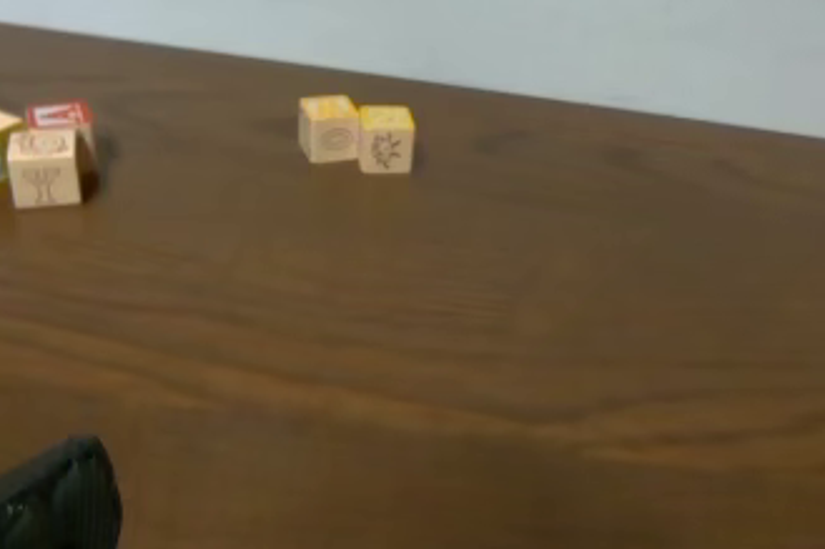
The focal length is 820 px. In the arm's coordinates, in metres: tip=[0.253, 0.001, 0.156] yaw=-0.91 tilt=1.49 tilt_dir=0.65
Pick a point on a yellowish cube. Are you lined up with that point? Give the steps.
Yellowish cube: at (384, 119)
Where the gripper would land if it went straight down: below the image
Gap right in the image ~ -0.057 m
Gap up in the image ~ 0.370 m
Image right, in the arm's axes = (cos(yaw), sin(yaw)) = (cos(-0.91), sin(-0.91)) = (0.614, -0.790)
Image up, in the arm's axes = (-sin(yaw), cos(yaw)) = (0.790, 0.614)
Move = gap right * image right + gap up * image up = -0.057 * (0.614, -0.790) + 0.370 * (0.790, 0.614) = (0.257, 0.272) m
Target = tip + move = (0.253, 0.001) + (0.257, 0.272) = (0.510, 0.273) m
Length of the move = sqrt(0.257**2 + 0.272**2) = 0.374 m
Lined up (within 0.02 m)? 0.374 >= 0.02, so no
